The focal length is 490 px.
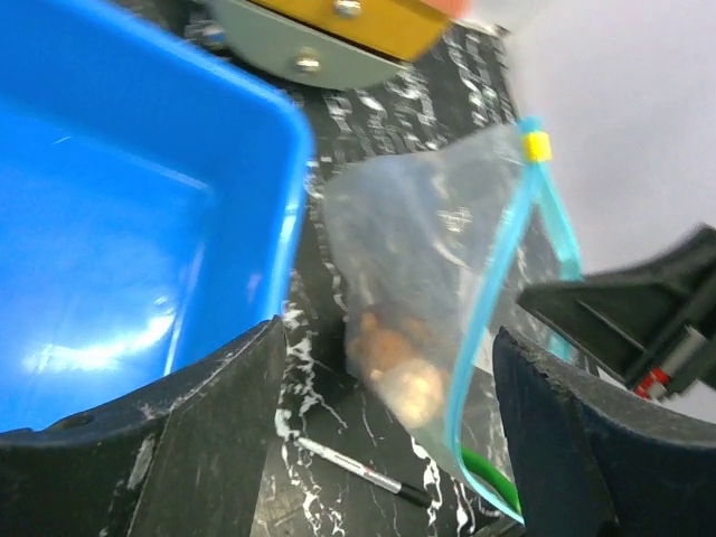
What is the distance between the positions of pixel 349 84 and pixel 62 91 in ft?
0.917

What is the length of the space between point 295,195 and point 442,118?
1.310ft

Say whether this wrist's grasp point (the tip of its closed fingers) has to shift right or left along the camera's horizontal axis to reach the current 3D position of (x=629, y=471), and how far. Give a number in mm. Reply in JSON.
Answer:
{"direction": "right", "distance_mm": 25}

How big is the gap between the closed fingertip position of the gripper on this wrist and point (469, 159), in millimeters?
150

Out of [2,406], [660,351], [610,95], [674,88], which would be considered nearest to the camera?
[660,351]

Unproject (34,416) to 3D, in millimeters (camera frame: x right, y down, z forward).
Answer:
(-223, 103, 347)

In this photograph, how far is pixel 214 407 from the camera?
0.096 meters

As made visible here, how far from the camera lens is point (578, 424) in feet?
0.248

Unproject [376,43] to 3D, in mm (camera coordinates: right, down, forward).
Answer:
(19, -229, 491)

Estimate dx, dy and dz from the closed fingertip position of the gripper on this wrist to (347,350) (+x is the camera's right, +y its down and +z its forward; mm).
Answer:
(-18, 58, 311)

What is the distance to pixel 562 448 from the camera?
8.3 cm

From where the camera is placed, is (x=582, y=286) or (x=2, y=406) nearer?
(x=582, y=286)

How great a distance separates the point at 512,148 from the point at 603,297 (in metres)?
0.106

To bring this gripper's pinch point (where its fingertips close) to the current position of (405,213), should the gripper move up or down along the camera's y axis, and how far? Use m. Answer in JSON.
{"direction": "up", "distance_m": 0.056}

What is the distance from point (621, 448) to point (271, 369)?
9.6cm

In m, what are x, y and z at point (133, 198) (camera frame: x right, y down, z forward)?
(-0.190, -0.059, 0.425)

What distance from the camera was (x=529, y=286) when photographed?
0.954 feet

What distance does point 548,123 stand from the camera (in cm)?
81.3

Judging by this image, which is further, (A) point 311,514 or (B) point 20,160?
(A) point 311,514

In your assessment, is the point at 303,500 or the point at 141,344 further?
the point at 303,500

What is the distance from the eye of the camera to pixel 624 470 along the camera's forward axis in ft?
0.195

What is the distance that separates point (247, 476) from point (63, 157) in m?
0.383

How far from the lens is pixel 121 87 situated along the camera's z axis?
37.0cm

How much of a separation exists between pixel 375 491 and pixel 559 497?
420 millimetres

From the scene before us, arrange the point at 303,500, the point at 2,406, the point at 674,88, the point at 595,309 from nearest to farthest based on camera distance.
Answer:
1. the point at 595,309
2. the point at 2,406
3. the point at 303,500
4. the point at 674,88

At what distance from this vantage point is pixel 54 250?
383 millimetres

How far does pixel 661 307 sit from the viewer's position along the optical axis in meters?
0.257
